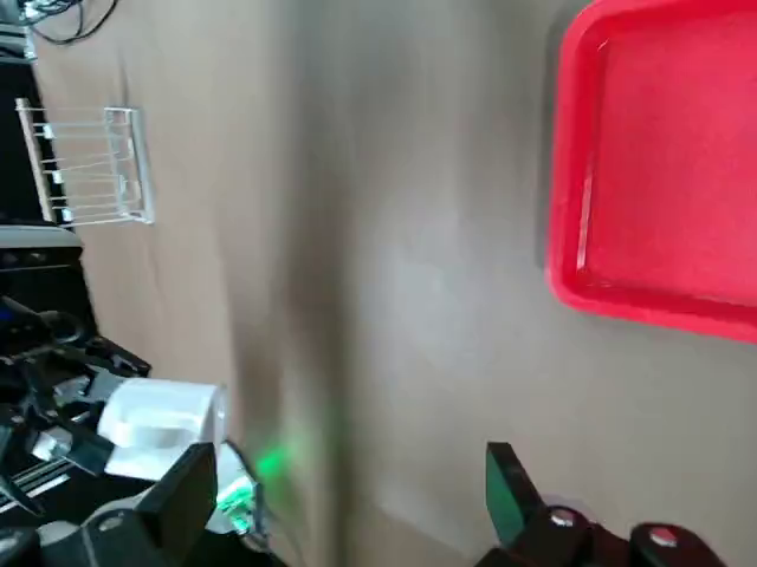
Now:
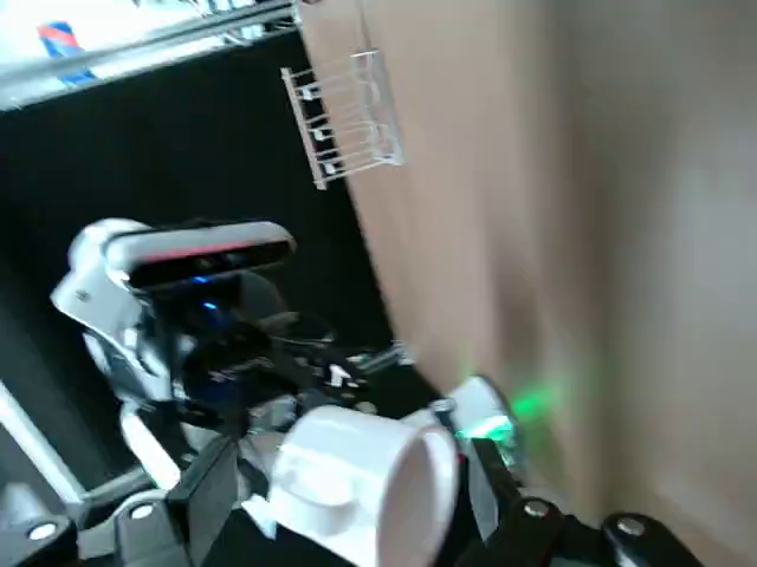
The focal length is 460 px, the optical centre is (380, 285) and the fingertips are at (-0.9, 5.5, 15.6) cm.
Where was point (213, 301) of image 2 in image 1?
[9, 293]
